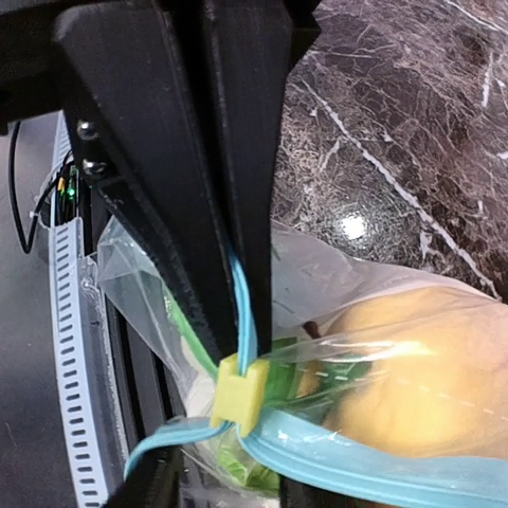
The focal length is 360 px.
Q: Operator question: how far should I jog the arm left/right and up/down to center on the bag at (411, 396)?
A: Right: 3.8 cm, up: 3.2 cm
